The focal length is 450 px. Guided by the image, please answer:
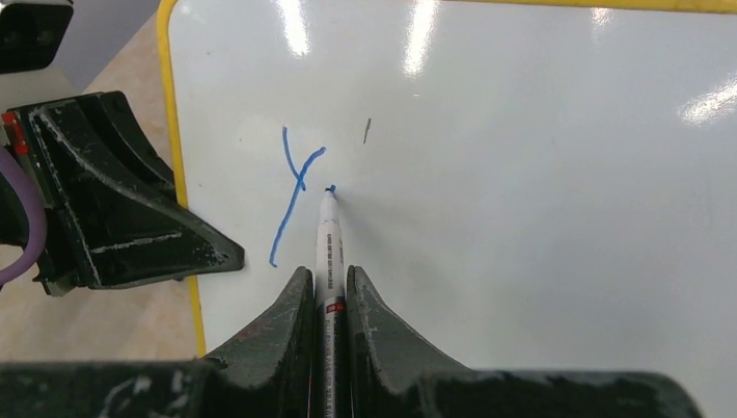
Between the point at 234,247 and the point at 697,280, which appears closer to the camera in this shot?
the point at 697,280

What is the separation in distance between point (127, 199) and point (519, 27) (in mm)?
197

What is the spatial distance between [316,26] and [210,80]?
57 mm

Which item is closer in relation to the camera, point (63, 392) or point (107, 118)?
point (63, 392)

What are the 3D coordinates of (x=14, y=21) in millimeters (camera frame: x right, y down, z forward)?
(-161, -85, 194)

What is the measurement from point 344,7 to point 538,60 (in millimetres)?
73

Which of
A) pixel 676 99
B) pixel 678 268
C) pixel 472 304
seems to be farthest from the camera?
pixel 472 304

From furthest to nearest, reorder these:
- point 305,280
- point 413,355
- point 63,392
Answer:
point 305,280 > point 413,355 > point 63,392

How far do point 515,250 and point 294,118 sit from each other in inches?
4.22

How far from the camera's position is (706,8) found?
0.458 ft

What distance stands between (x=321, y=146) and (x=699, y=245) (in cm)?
14.6

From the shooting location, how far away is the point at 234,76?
0.192 m

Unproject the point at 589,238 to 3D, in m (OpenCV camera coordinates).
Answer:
(0.083, 0.011, 0.174)

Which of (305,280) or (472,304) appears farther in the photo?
(472,304)

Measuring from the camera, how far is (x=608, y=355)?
0.196 meters

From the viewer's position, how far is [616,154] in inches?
6.23

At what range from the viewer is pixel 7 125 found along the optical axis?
0.662 feet

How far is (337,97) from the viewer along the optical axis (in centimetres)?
18.2

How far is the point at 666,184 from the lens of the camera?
0.516ft

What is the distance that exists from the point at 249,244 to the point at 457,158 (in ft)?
0.380

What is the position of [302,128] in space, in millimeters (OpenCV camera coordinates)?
(-29, -35, 193)

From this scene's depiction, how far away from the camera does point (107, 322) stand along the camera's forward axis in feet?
1.284

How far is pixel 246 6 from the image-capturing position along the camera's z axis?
17.9 cm
